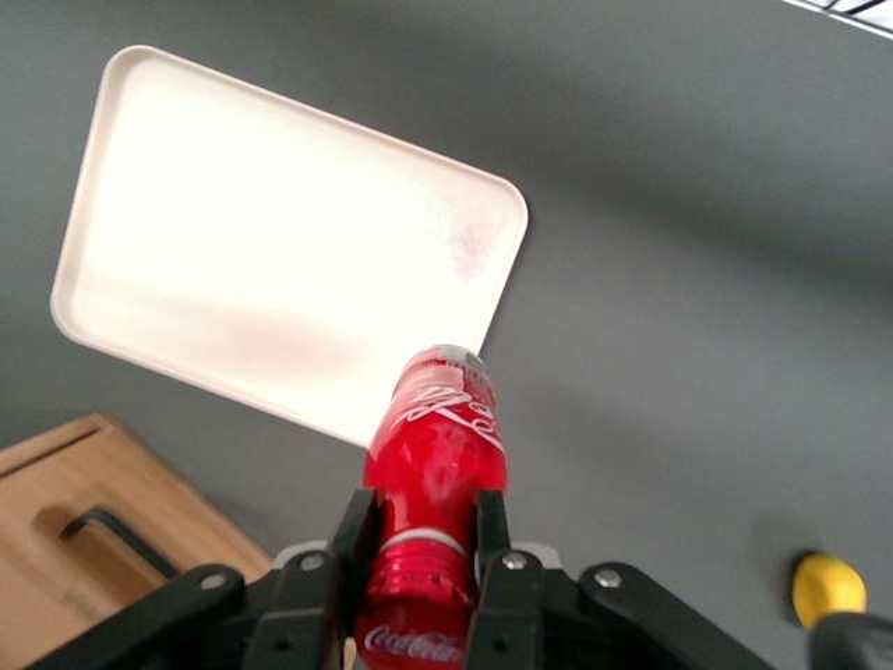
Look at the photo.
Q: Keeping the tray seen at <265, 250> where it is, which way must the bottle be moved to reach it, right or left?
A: left
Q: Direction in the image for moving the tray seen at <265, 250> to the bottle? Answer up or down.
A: down
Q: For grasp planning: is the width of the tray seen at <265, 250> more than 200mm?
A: yep
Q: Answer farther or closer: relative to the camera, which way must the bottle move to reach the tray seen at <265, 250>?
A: farther
